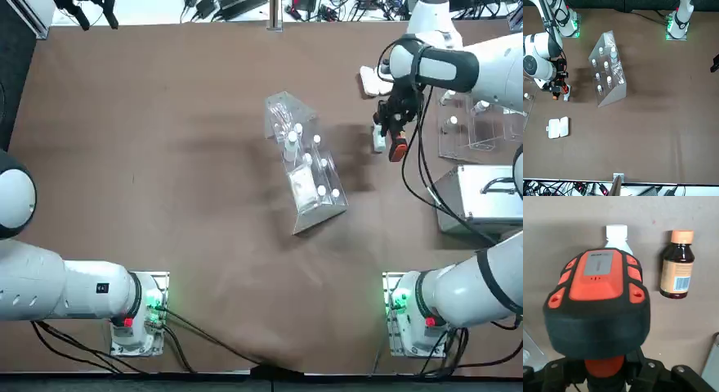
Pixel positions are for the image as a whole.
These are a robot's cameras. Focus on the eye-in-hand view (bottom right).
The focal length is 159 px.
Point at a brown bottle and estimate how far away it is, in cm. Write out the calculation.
Location: (676, 265)
Edges: (674, 298), (682, 230)
Size in the image = sqrt((682 - 674)^2 + (298 - 230)^2) = 68 px
True size ≈ 9.7 cm
Distance = focal length * true size / size in the image = 159 * 9.7 / 68 = 22.7 cm
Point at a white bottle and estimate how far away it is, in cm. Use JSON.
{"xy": [616, 235], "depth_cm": 20.9}
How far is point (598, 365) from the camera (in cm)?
10.5
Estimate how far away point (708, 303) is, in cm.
29.9
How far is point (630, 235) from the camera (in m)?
0.241
